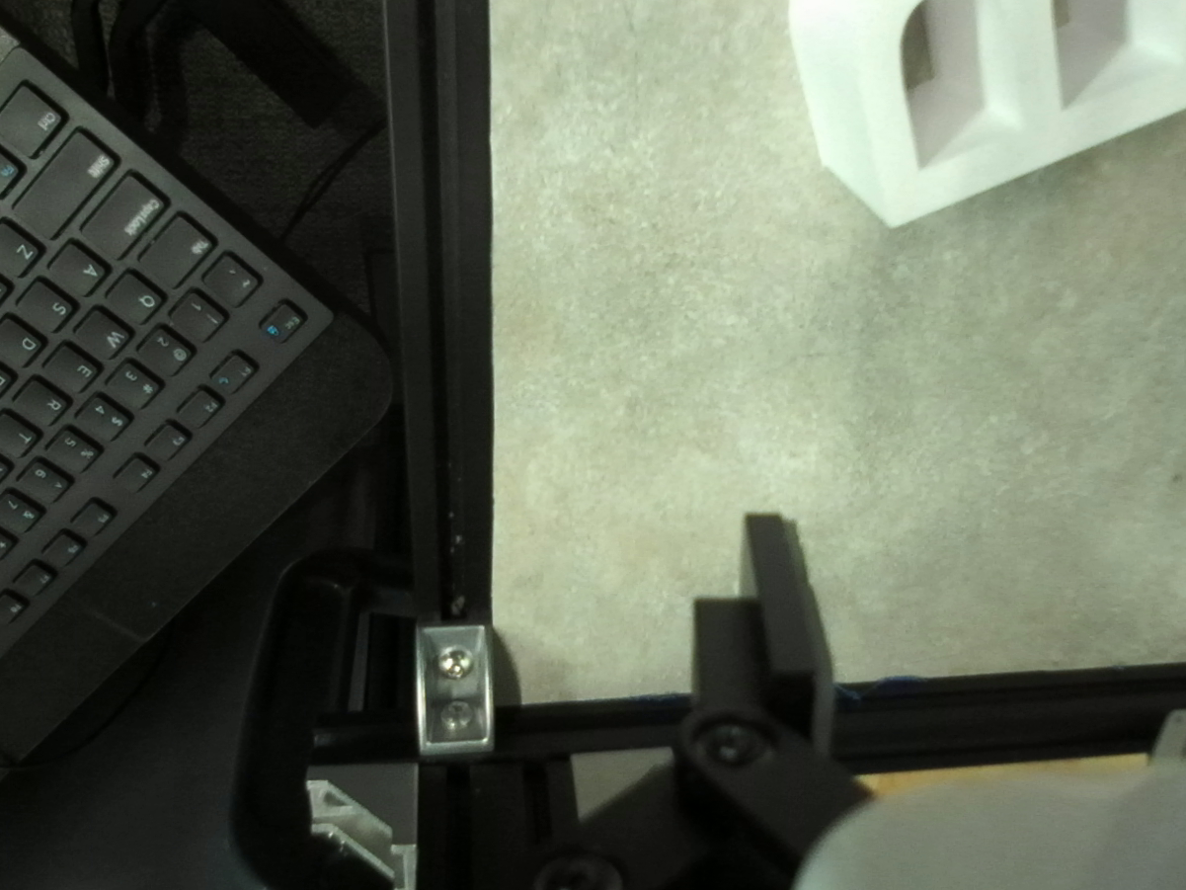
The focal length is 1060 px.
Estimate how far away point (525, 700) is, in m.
0.297
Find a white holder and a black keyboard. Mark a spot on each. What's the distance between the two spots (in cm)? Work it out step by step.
White holder: pixel (968, 83), depth ≈ 19.7 cm
Black keyboard: pixel (52, 328), depth ≈ 37.7 cm
Gap in the image plane ≈ 27.2 cm
Depth gap = 37.7 - 19.7 = 18.0 cm
Straight-line distance = √(gap in the image plane² + depth gap²) = √(27.2² + 18.0²) = 32.6 cm
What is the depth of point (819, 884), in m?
0.077
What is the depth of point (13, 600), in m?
0.435
